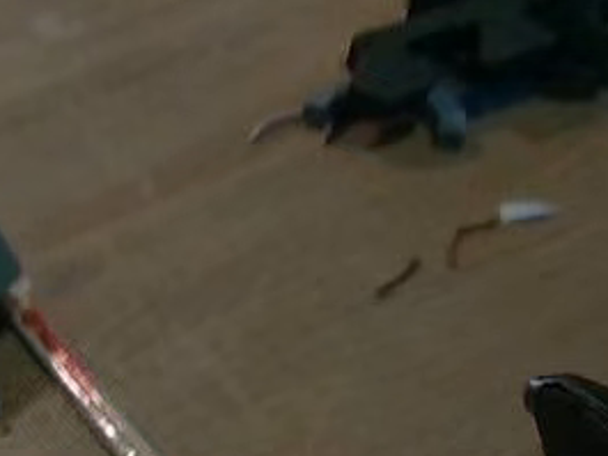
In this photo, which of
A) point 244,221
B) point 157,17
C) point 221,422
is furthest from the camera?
point 157,17

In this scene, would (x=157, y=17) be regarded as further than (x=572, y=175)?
Yes

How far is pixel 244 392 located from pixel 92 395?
0.049 m

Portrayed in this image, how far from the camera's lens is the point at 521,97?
1.381ft

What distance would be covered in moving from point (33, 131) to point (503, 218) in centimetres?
20.9

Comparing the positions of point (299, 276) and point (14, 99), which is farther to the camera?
point (14, 99)

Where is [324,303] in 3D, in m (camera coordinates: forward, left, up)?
(0.324, -0.007, -0.026)

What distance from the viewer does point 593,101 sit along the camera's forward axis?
41.6cm

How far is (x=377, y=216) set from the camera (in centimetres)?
36.0

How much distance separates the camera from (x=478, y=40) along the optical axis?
398 mm

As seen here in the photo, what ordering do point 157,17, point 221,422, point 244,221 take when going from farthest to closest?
point 157,17 > point 244,221 > point 221,422

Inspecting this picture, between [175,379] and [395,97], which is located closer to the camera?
[175,379]

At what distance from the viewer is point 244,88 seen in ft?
1.441

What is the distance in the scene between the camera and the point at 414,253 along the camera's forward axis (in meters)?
0.344

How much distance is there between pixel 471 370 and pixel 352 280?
55 mm

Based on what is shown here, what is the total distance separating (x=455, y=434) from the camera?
279 mm

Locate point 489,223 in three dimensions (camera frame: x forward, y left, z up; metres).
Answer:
(0.355, -0.067, 0.001)

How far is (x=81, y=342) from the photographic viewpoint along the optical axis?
0.312m

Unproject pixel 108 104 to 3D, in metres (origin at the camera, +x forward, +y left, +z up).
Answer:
(0.435, 0.092, 0.058)

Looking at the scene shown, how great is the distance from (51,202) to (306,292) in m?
0.119

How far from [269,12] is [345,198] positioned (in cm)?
16.6

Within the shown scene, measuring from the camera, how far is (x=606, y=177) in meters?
0.374

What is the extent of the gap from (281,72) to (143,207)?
0.115 meters
